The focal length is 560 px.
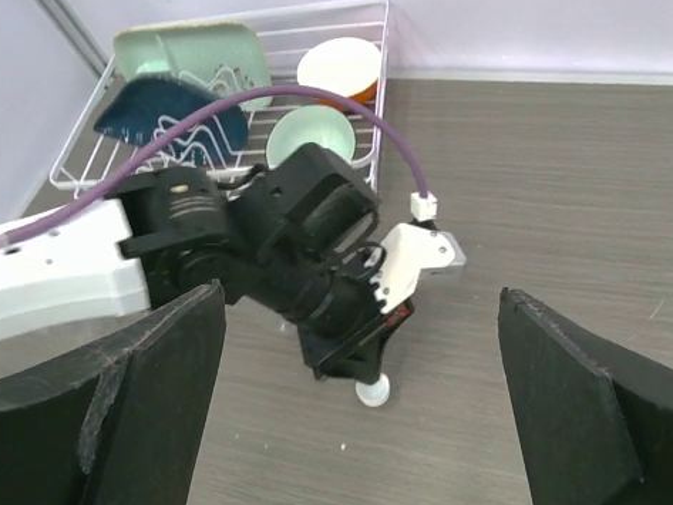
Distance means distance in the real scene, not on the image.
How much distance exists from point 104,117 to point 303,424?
0.469m

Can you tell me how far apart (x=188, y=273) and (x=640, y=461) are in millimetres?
285

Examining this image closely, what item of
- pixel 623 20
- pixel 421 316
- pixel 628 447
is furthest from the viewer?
pixel 623 20

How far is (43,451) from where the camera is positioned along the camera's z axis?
7.0cm

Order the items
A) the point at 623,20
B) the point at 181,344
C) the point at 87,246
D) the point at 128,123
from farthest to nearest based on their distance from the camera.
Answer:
the point at 128,123, the point at 623,20, the point at 87,246, the point at 181,344

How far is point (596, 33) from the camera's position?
0.678 metres

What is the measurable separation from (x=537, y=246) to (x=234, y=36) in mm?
474

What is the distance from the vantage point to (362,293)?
438 millimetres

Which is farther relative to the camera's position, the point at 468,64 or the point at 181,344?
the point at 468,64

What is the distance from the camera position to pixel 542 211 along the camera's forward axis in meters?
0.623

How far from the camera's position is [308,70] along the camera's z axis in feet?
2.470

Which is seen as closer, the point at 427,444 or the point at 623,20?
the point at 427,444

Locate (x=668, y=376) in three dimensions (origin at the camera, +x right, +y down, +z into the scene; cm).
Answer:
(5.3, 2.0, 8.6)

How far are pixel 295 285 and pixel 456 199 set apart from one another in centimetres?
32.9

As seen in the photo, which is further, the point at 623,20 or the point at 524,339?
the point at 623,20

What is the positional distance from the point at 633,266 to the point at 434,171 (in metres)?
0.256

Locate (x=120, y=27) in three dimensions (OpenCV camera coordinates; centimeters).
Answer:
(-36.5, -38.0, 94.6)

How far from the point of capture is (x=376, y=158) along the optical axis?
0.641 m

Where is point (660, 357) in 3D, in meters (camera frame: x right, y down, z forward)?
(0.307, 0.100, 0.511)

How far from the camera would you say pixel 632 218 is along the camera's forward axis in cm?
58.9

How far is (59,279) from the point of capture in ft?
0.974

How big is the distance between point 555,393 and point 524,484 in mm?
446

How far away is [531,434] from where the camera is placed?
0.387ft
